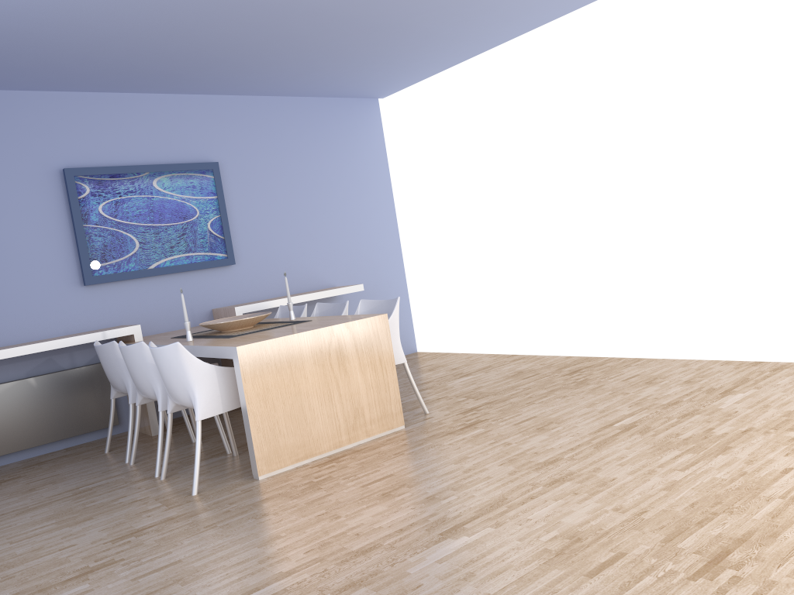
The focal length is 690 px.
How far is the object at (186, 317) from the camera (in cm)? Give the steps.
Edges: (181, 289), (191, 341)
Actual span ≈ 34.0 cm
Span in the image = √((191 − 181)² + (341 − 289)²) = 53 px
Distance = focal length × actual span ÷ span in the image = 690 × 34.0 ÷ 53 = 442.6 cm
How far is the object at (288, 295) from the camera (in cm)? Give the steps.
Edges: (283, 272), (293, 320)
Actual span ≈ 34.9 cm
Span in the image = √((293 − 283)² + (320 − 272)²) = 49 px
Distance = focal length × actual span ÷ span in the image = 690 × 34.9 ÷ 49 = 491.4 cm
